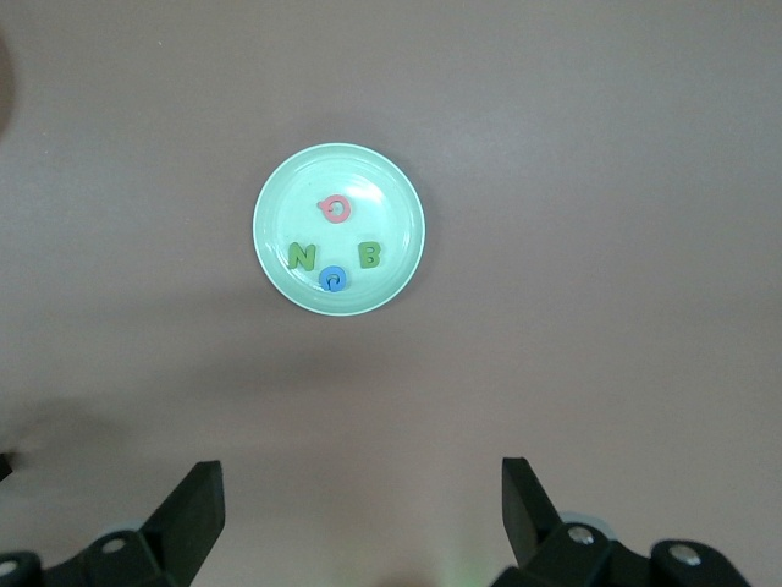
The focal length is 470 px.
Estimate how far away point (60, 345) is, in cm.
59.0
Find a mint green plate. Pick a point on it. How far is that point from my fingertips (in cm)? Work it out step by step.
Where the fingertips would meet: at (362, 467), depth ≈ 16.4 cm
Mint green plate: at (391, 220), depth ≈ 56.5 cm
Ahead = object depth − fingertip depth = 56.5 − 16.4 = 40.1 cm
Right of the fingertips ≈ 0.8 cm
Down from the fingertips ≈ -14.9 cm
Distance = √(ahead² + right² + down²) = √(40.1² + 0.8² + (-14.9)²) = 42.8 cm
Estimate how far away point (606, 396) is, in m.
0.617
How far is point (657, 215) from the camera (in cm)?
57.4
